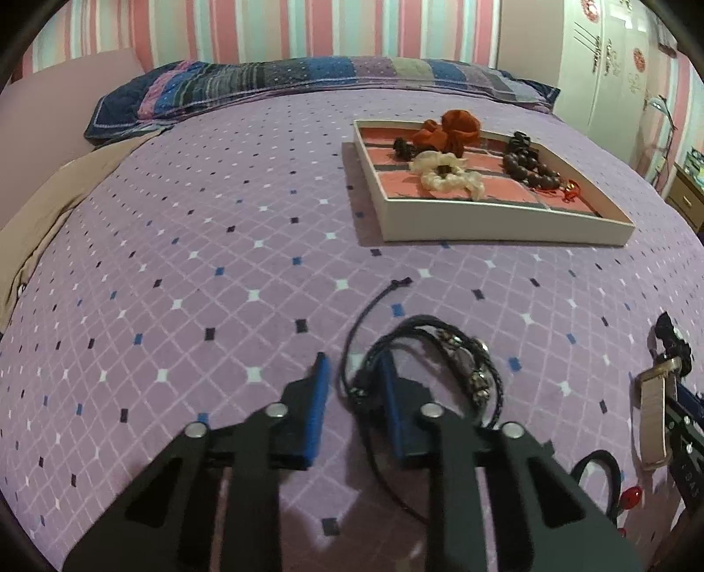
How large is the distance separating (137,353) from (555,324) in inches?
10.43

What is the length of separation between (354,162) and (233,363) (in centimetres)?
26.3

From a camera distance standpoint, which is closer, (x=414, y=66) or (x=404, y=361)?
(x=404, y=361)

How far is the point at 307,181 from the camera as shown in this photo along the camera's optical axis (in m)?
0.263

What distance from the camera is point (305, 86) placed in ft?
2.450

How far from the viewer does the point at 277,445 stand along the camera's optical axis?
0.214ft

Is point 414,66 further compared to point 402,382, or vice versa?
point 414,66

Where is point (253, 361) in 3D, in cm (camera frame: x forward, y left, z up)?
(12.7, 5.0, -3.7)

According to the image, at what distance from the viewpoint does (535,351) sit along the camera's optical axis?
0.419ft

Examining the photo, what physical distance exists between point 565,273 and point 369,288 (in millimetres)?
165

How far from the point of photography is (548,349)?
0.128 m

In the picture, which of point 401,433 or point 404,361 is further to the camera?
point 404,361

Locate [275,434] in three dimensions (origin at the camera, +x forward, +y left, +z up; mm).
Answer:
(69, 22, -43)

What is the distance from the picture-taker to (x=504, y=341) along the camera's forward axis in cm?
13.3

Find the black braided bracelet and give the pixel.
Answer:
[440, 348]

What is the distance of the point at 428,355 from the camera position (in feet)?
0.429

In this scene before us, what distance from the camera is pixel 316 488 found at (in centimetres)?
8.8
